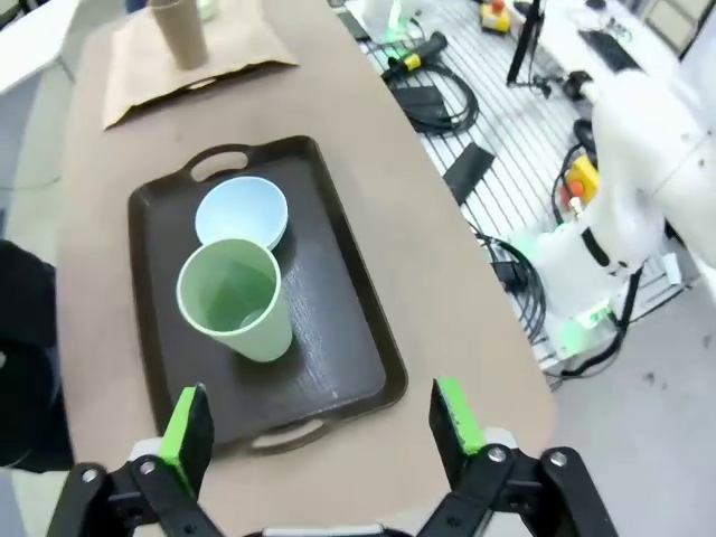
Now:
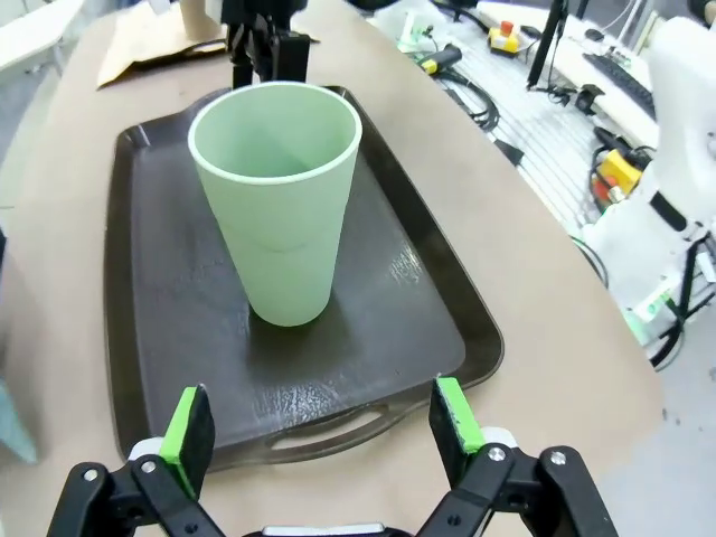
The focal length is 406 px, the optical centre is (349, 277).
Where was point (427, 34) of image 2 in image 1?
[415, 20]
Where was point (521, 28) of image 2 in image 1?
[514, 4]
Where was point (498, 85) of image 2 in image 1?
[483, 73]
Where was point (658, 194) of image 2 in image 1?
[588, 229]
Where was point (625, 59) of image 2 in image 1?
[626, 32]
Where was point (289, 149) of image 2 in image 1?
[246, 267]
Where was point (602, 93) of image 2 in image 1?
[590, 80]
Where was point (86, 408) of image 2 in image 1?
[137, 418]
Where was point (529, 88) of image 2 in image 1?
[508, 86]
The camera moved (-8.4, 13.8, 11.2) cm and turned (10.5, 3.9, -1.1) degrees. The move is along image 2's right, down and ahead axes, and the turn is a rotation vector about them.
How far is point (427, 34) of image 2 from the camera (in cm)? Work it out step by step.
Same point in image 1: (415, 20)
Lens distortion: too large to triangulate
Depth ~ 88.9 cm
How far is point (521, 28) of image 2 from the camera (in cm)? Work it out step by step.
Same point in image 1: (514, 4)
Lens distortion: too large to triangulate
Depth ~ 94.7 cm
